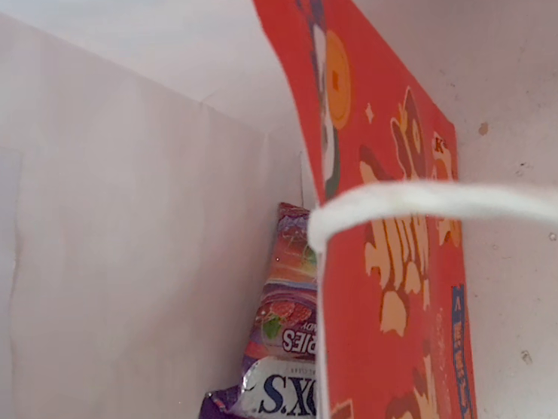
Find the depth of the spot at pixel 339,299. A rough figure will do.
4 inches
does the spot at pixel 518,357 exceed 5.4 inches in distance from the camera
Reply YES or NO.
YES
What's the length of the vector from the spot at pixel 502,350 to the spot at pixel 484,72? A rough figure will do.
7 inches
